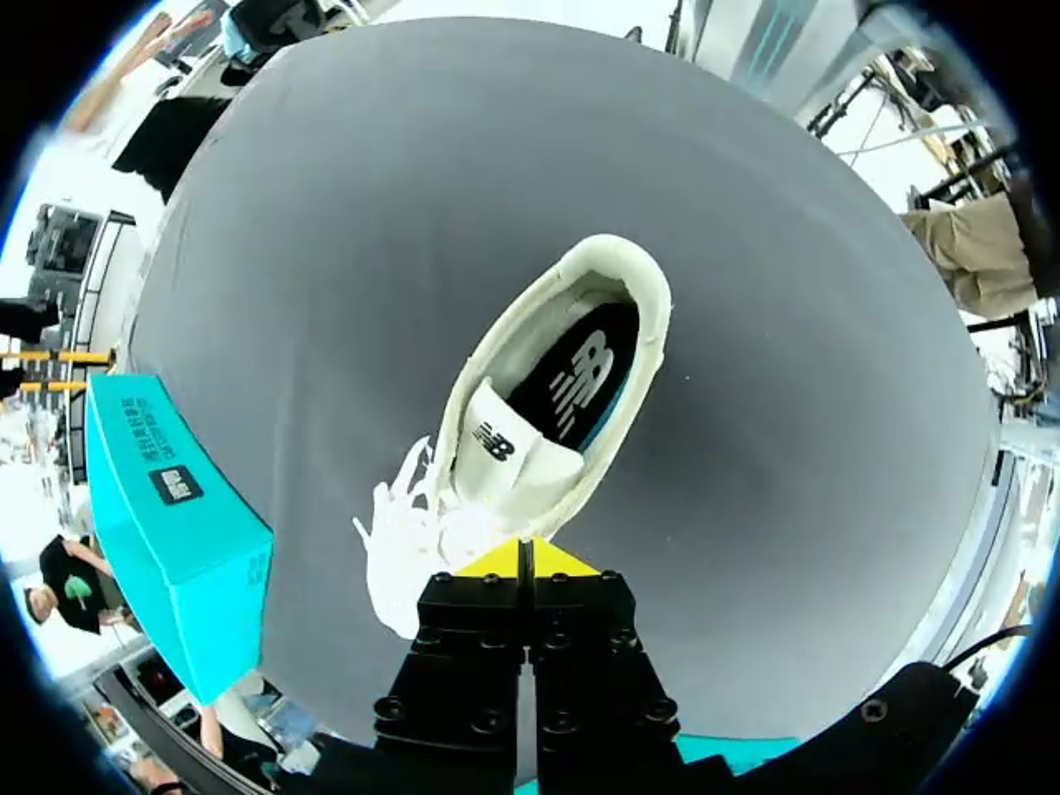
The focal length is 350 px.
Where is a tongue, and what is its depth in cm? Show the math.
Position in the image: (509, 471)
Edge pixels: (462, 429), (553, 504)
Size in the image = sqrt((553 - 462)**2 + (504 - 429)**2) = 118 px
Physical size ~ 4.8 cm
Depth = focal length * physical size / size in the image = 350 * 4.8 / 118 = 14.2 cm
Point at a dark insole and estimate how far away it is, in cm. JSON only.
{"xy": [565, 398], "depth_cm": 19.2}
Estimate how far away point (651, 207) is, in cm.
22.4
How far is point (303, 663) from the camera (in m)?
0.274
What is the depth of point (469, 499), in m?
0.146
